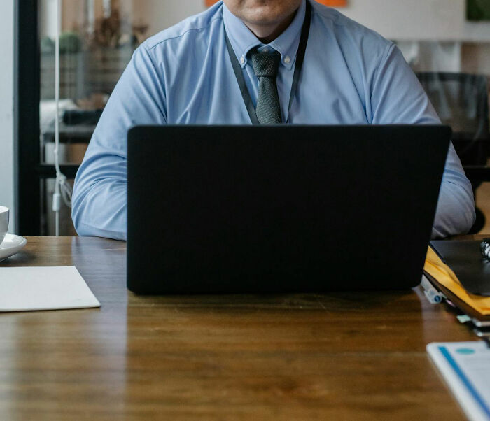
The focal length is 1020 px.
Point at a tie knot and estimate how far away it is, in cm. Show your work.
Position in the image: (265, 63)
Edge pixels: (251, 56), (278, 67)
Size in pixels = sqrt((278 - 251)^2 + (67 - 56)^2) = 29 px
Real size ≈ 4.7 cm
Distance from the camera = focal length * real size / size in pixels = 1020 * 4.7 / 29 = 165.3 cm
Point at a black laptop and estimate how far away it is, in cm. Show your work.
Position in the image: (281, 206)
Edge pixels: (127, 217), (435, 198)
Size in pixels = sqrt((435 - 127)^2 + (217 - 198)^2) = 309 px
Real size ≈ 33.4 cm
Distance from the camera = focal length * real size / size in pixels = 1020 * 33.4 / 309 = 110.3 cm
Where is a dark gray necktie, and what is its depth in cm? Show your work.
Position in the image: (267, 87)
Edge pixels: (264, 52), (269, 124)
Size in pixels = sqrt((269 - 264)^2 + (124 - 52)^2) = 72 px
Real size ≈ 11.5 cm
Distance from the camera = focal length * real size / size in pixels = 1020 * 11.5 / 72 = 162.9 cm
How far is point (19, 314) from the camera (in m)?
1.115
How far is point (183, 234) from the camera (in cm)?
110.3
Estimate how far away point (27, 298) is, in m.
1.146
